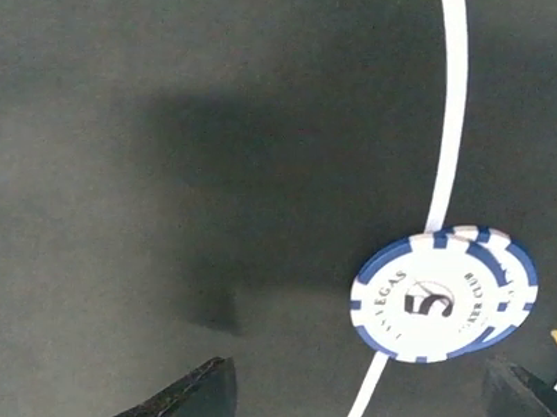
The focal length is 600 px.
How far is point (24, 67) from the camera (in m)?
0.117
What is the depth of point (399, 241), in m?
0.145
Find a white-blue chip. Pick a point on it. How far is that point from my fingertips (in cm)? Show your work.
Where the fingertips would meet: pixel (357, 367), depth ≈ 14.9 cm
White-blue chip: pixel (427, 287), depth ≈ 15.1 cm
Ahead = object depth - fingertip depth = 15.1 - 14.9 = 0.2 cm
Right of the fingertips ≈ 1.7 cm
Down from the fingertips ≈ -2.0 cm
Distance = √(ahead² + right² + down²) = √(0.2² + 1.7² + (-2.0)²) = 2.6 cm
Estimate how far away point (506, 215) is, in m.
0.144
